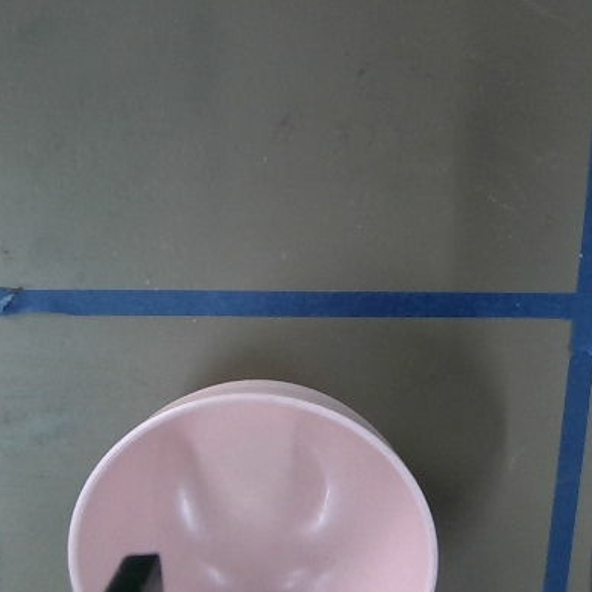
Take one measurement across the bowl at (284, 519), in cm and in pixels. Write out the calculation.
Actual size: about 11.5 cm
Edges: (70, 528), (433, 528)
Size in pixels = 433 - 70 = 363 px
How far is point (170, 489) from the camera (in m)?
0.267
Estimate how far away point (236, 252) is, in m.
0.254
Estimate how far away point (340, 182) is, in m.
0.247
